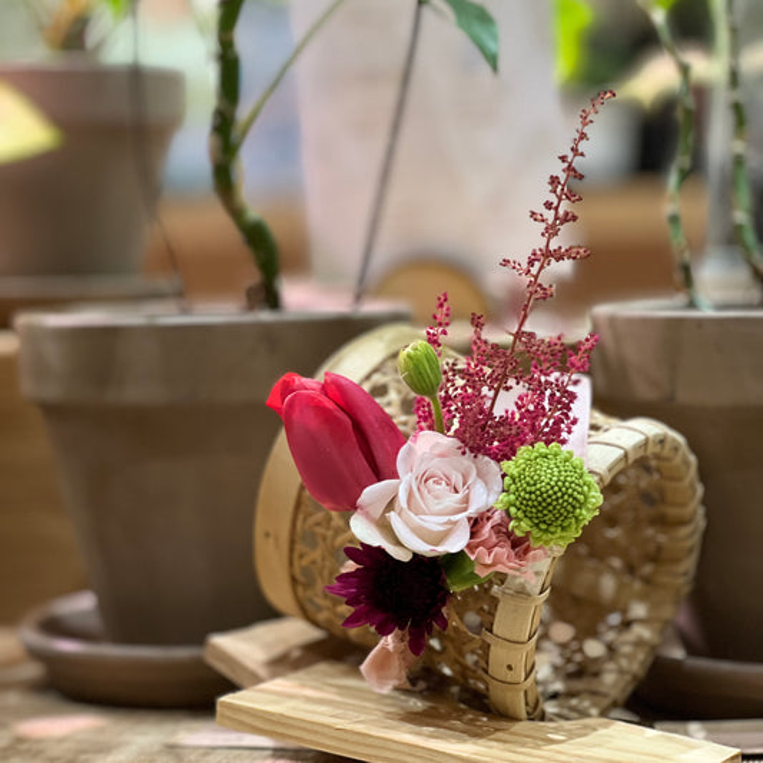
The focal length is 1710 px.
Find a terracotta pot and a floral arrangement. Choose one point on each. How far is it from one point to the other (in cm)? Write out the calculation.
Terracotta pot: at (168, 450), depth ≈ 72.7 cm
Floral arrangement: at (453, 457), depth ≈ 57.7 cm
Offset in the image plane ≈ 11.5 cm
Depth offset = 72.7 - 57.7 = 15.0 cm
Distance = √(offset in the image plane² + depth offset²) = √(11.5² + 15.0²) = 18.9 cm
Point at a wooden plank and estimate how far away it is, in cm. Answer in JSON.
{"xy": [271, 650], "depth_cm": 68.6}
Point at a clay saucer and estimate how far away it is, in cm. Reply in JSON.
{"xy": [113, 663], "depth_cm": 73.1}
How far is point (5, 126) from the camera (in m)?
0.862
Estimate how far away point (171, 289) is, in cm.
95.2
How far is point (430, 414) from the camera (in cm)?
59.6
